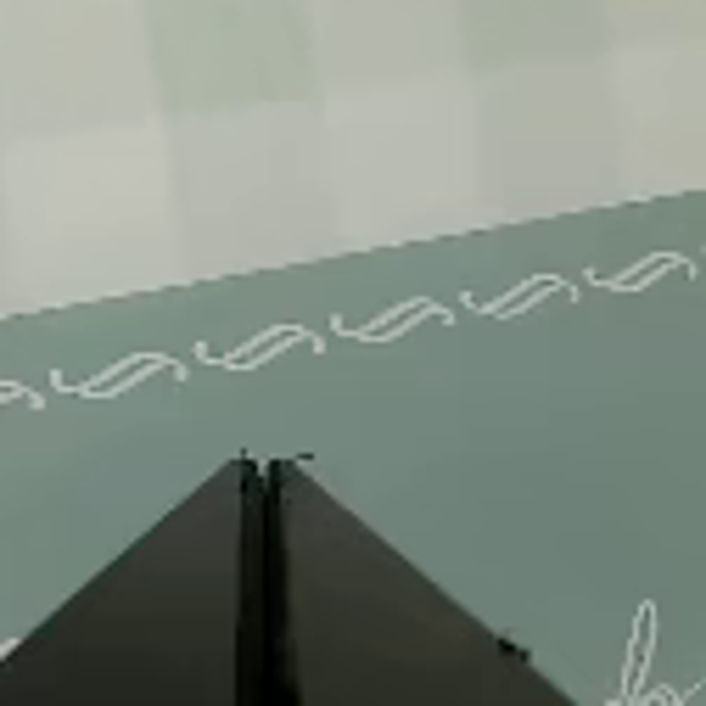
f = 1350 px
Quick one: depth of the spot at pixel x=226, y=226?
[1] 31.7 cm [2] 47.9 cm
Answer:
[1] 31.7 cm
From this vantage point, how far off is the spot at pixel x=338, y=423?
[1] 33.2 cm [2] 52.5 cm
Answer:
[1] 33.2 cm
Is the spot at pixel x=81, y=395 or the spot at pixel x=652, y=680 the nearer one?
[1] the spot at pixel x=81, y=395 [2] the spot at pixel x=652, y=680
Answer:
[1] the spot at pixel x=81, y=395
